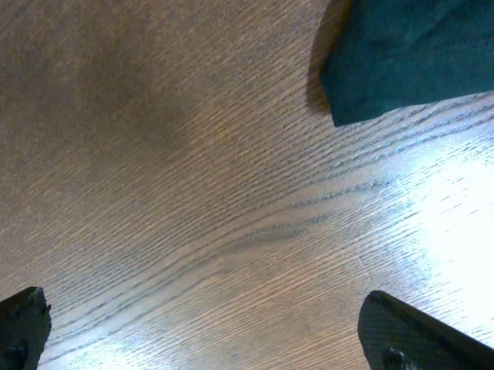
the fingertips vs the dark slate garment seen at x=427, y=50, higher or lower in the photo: lower
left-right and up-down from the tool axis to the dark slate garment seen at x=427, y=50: right 9.5 centimetres / up 6.4 centimetres
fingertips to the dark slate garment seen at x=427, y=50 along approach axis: 8.1 centimetres
